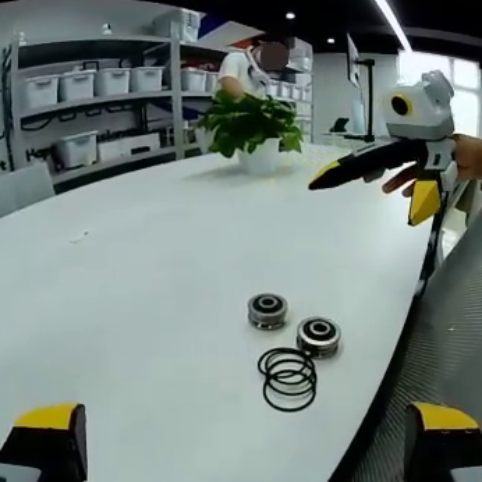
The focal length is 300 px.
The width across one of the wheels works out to 38 millimetres.
